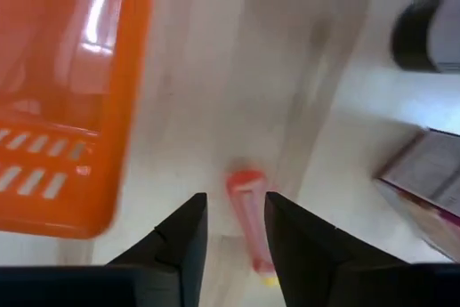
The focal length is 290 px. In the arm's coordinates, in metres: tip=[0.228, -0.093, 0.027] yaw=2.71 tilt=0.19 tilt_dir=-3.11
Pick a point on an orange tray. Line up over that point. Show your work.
Orange tray: pixel (36, 58)
Going straight down, the gripper lands at: (222, 173)
Offset right in the image ~ -0.077 m
Offset up in the image ~ 0.053 m
Image right, in the arm's axes = (cos(yaw), sin(yaw)) = (cos(2.71), sin(2.71)) = (-0.908, 0.418)
Image up, in the arm's axes = (-sin(yaw), cos(yaw)) = (-0.418, -0.908)
Move = offset right * image right + offset up * image up = -0.077 * (-0.908, 0.418) + 0.053 * (-0.418, -0.908) = (0.048, -0.080) m
Goal = tip + move = (0.228, -0.093) + (0.048, -0.080) = (0.276, -0.173) m
Length of the move = sqrt(0.048**2 + (-0.080)**2) = 0.093 m
Lined up before the move (within 0.02 m)? 0.093 >= 0.02, so no
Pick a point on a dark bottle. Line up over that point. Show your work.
Dark bottle: pixel (446, 35)
Going straight down, the gripper lands at: (222, 173)
Offset right in the image ~ 0.083 m
Offset up in the image ~ 0.064 m
Image right, in the arm's axes = (cos(yaw), sin(yaw)) = (cos(2.71), sin(2.71)) = (-0.908, 0.418)
Image up, in the arm's axes = (-sin(yaw), cos(yaw)) = (-0.418, -0.908)
Move = offset right * image right + offset up * image up = 0.083 * (-0.908, 0.418) + 0.064 * (-0.418, -0.908) = (-0.102, -0.023) m
Goal = tip + move = (0.228, -0.093) + (-0.102, -0.023) = (0.126, -0.116) m
Length of the move = sqrt((-0.102)**2 + (-0.023)**2) = 0.105 m
Lined up before the move (within 0.02 m)? 0.105 >= 0.02, so no
